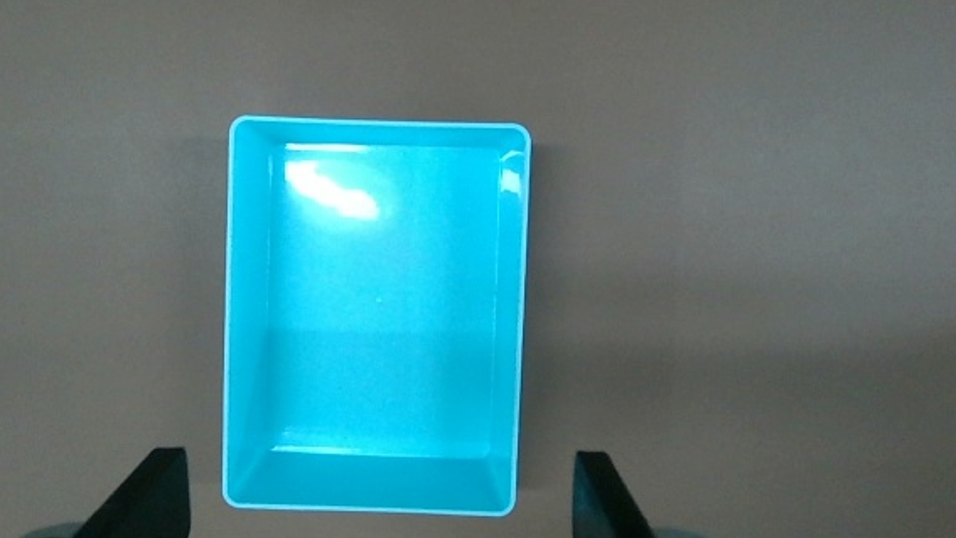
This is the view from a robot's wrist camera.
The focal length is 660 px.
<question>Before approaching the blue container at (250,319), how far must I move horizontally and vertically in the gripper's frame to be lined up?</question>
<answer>Left by 14.3 centimetres, down by 4.3 centimetres</answer>
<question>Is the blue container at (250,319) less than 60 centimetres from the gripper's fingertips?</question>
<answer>Yes</answer>
